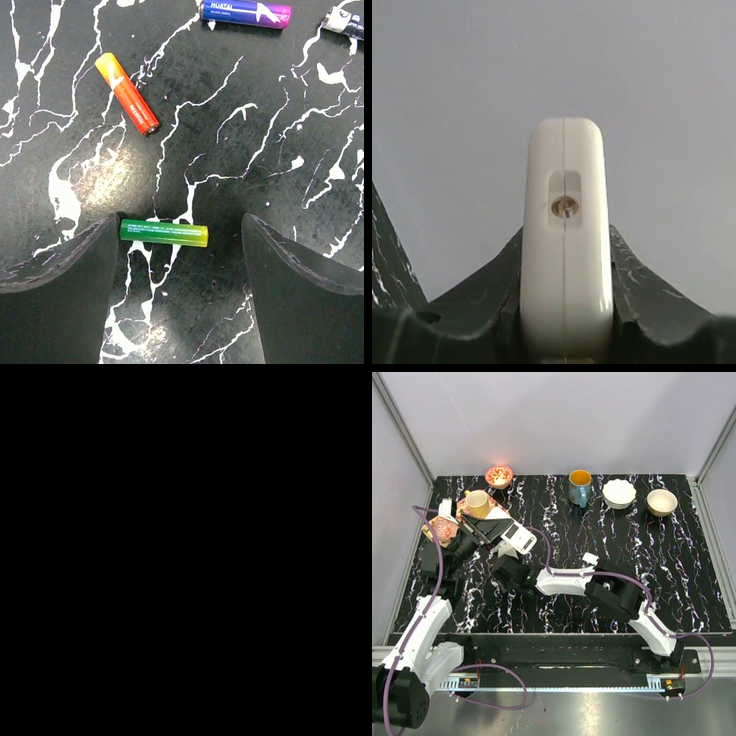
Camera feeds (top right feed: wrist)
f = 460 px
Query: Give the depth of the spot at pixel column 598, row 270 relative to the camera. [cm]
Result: Around 8.2 centimetres.
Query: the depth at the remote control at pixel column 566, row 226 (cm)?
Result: Around 8.7 centimetres.
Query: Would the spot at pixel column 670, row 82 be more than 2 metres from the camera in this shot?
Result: No.
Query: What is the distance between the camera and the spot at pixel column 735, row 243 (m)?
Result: Around 0.871 metres.
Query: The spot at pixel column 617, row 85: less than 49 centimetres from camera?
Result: No.
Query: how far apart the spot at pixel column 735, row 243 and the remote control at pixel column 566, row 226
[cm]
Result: Around 86.4 centimetres.
